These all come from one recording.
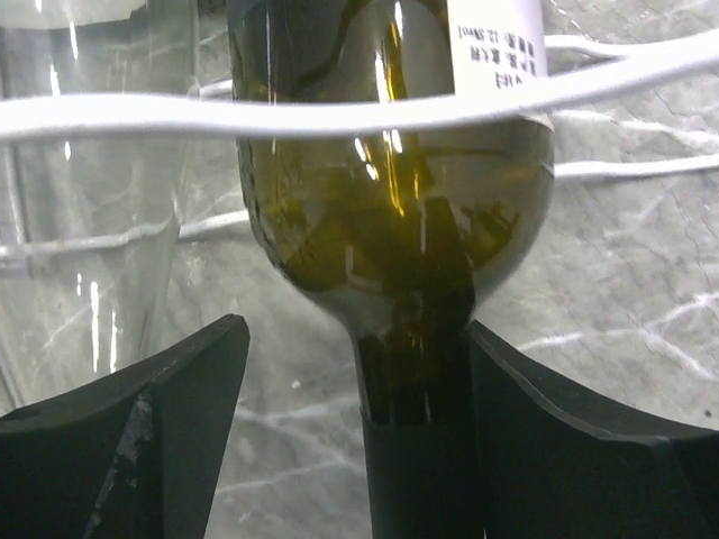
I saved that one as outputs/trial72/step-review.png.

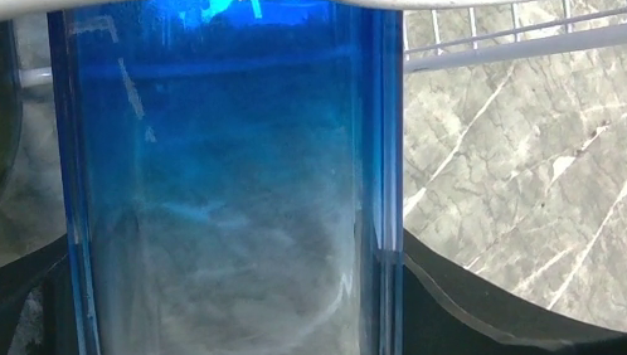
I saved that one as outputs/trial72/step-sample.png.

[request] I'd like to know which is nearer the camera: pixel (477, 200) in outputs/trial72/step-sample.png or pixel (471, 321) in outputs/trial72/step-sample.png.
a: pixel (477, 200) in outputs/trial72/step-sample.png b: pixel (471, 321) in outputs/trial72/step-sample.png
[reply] b
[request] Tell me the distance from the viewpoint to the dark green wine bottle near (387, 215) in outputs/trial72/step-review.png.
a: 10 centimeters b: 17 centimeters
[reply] a
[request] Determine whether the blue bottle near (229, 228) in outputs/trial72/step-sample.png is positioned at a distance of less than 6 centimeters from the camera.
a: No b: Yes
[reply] a
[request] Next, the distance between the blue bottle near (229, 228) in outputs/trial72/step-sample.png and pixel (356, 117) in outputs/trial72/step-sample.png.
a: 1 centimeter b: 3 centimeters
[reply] b
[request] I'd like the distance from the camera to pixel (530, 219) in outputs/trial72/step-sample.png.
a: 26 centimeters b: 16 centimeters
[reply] a
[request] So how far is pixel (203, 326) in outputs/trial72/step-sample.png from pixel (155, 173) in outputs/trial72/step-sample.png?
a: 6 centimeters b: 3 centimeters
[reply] b
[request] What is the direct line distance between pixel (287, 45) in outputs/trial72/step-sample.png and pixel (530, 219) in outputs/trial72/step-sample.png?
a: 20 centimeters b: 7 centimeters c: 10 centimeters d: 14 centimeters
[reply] a
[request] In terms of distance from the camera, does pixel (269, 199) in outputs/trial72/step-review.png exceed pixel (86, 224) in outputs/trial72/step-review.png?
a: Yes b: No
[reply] b
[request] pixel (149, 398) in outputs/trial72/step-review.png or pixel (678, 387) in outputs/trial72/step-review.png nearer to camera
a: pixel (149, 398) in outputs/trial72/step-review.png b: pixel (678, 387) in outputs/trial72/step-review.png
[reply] a
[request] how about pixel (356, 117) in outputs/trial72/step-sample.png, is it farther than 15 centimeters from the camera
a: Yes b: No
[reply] b
